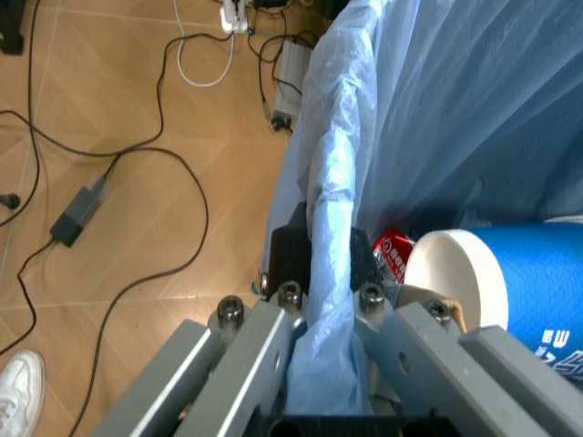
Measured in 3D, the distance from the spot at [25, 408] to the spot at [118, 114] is 65.2 centimeters.
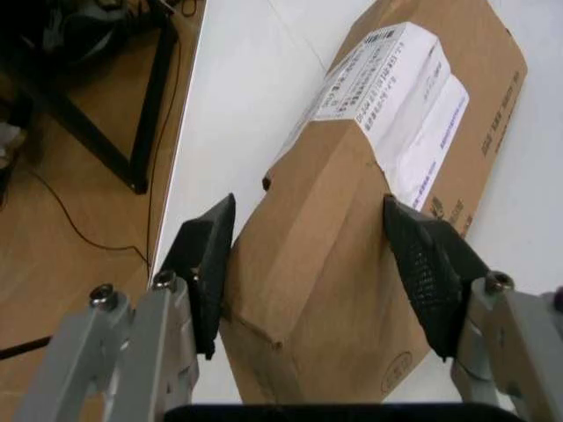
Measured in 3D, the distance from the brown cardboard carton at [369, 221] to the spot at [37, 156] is 193.2 centimeters.
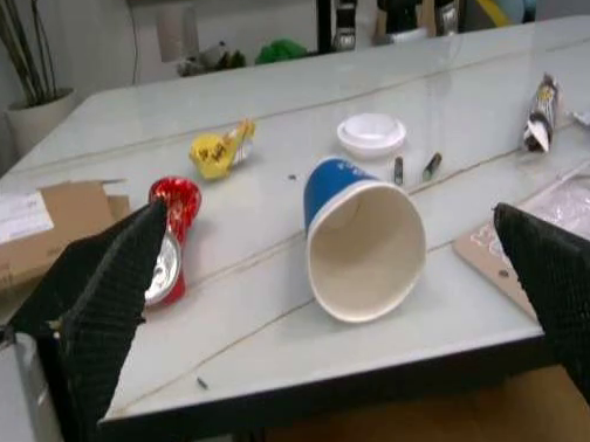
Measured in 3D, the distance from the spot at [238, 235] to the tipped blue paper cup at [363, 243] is 13.5 centimeters.
